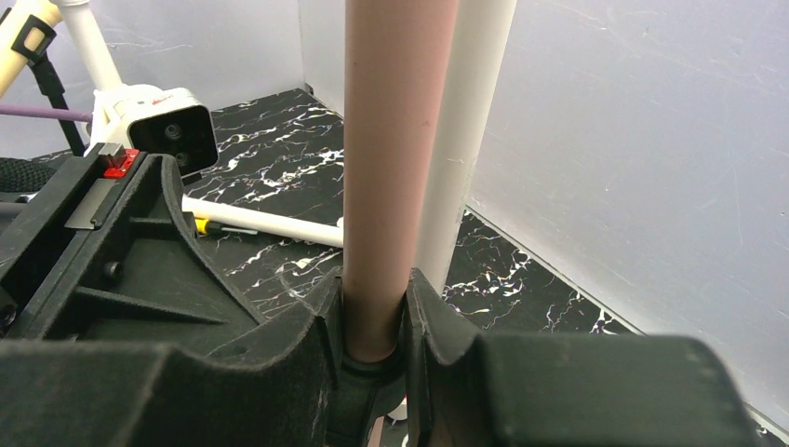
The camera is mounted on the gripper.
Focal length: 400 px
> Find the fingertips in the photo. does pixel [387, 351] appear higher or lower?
lower
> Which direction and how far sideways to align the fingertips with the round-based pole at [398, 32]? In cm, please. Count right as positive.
0.8
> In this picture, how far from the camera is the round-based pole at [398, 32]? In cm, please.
6.9
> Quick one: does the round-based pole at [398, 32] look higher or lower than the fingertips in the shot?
higher
